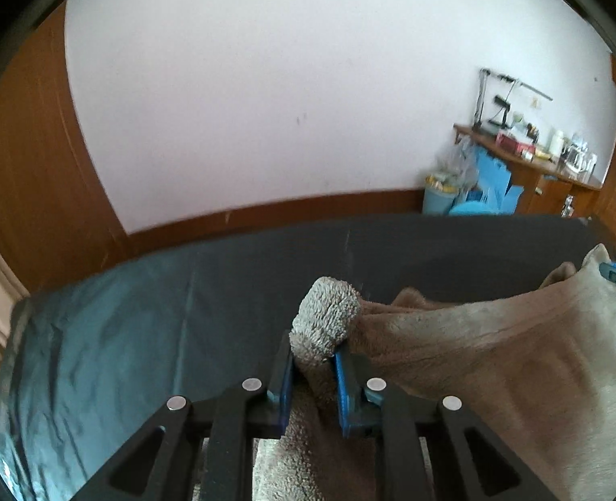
Q: How much more distant than the surface at (406,351) is the surface at (359,107)? Spell it out.
A: Nine hundred seventy-seven millimetres.
Q: Work out how far the surface at (168,153) is from the camera's viewpoint. Spell it out.
A: One thousand one hundred seventy-seven millimetres.
Q: Give the depth of the surface at (294,199) relative to the camera. Spell it out.
A: One thousand four hundred fifty-three millimetres.
Q: Now determine: the surface at (476,229) or the surface at (278,171), which is farther from the camera?
A: The surface at (278,171).
Q: Estimate the distance from the camera to the surface at (368,176). Spell it out.
A: One thousand three hundred ninety-nine millimetres.
Q: Tell me how far it is between the surface at (406,351) and the surface at (476,229). Spell it out.
A: Two hundred fourteen millimetres.
